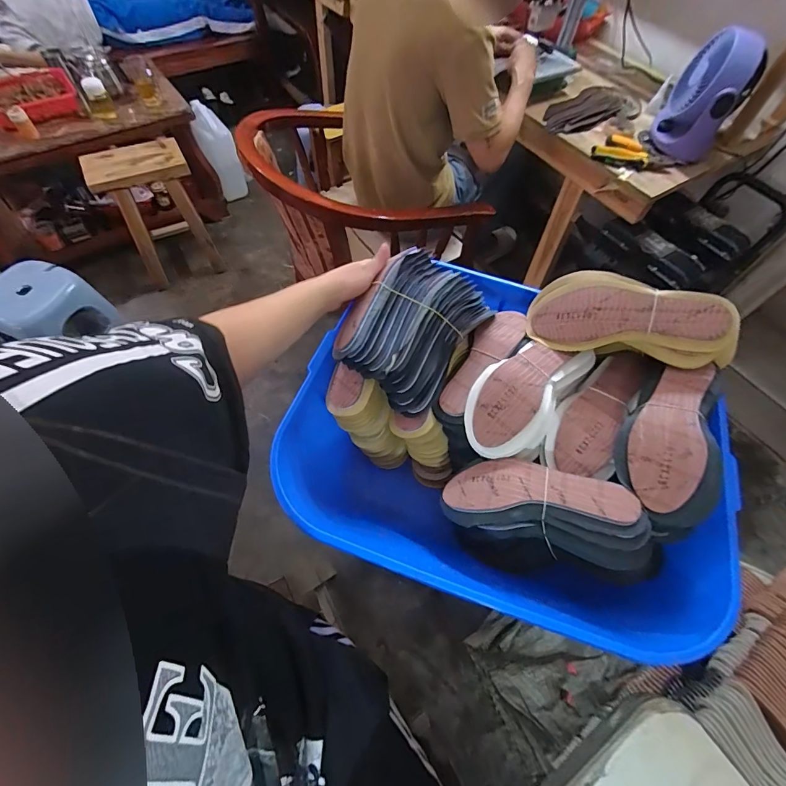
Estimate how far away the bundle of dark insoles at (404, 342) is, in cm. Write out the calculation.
Opposite edges: (470, 281), (389, 403)
Actual size ≈ 22.4 cm
Size in pixels = sqrt((470 - 389)^2 + (403 - 281)^2) = 146 px
Focal length ≈ 380 px
Distance from the camera = focal length * actual size / size in pixels = 380 * 22.4 / 146 = 58.3 cm
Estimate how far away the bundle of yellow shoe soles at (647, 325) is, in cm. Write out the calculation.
Opposite edges: (531, 303), (739, 335)
Actual size ≈ 30.3 cm
Size in pixels = sqrt((739 - 531)^2 + (335 - 303)^2) = 210 px
Distance from the camera = focal length * actual size / size in pixels = 380 * 30.3 / 210 = 54.8 cm
